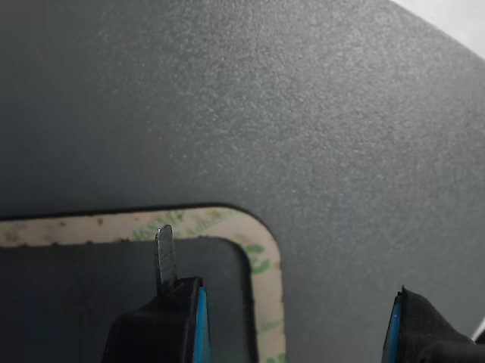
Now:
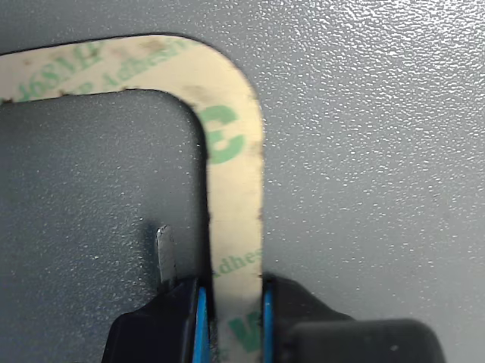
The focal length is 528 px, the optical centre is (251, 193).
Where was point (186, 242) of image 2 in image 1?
[237, 317]
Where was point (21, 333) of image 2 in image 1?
out of view
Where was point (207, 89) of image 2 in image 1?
[247, 235]
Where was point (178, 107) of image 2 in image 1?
[230, 243]
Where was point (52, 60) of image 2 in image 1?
[153, 219]
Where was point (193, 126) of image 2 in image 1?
[239, 254]
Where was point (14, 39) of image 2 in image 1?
[122, 203]
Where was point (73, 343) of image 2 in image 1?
out of view
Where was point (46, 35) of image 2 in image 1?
[145, 202]
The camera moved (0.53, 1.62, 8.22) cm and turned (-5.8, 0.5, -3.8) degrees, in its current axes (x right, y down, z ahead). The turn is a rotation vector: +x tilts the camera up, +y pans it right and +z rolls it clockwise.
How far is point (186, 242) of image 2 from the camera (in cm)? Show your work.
Match in image 1: (237, 317)
Lens distortion: small
With the camera's turn undone = (237, 317) rotated by (5.8, -0.5, 3.8) degrees = (226, 260)
Shift in x = 226 - 186 = 40 px
Pixels from centre = 226 - 251 = -25 px
Depth = (focal length * move right - pixels from centre * move ahead) / shift = (528 * 0.53 - (-25) * 8.22) / 40 = (279.84 - (-205.5)) / 40 = 485.34 / 40 = 12.1 cm
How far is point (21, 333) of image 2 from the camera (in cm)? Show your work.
Match in image 1: out of view, so can't triangulate
Depth ≈ 13.0 cm
